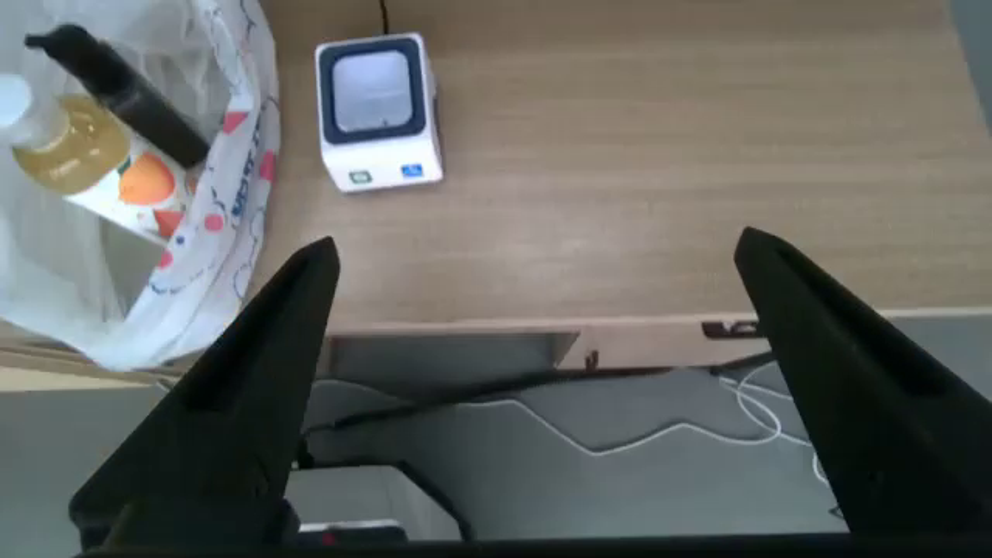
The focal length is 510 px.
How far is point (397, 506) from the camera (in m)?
0.78
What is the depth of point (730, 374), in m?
1.08
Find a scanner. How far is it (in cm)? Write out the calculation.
Pixel: (377, 107)
Endpoints: (370, 37), (385, 189)
Size in pixels = √((385 − 370)² + (189 − 37)²) = 153 px
Real size ≈ 12.4 cm
Depth = focal length × real size ÷ size in pixels = 510 × 12.4 ÷ 153 = 41.3 cm
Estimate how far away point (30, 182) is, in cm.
38.2
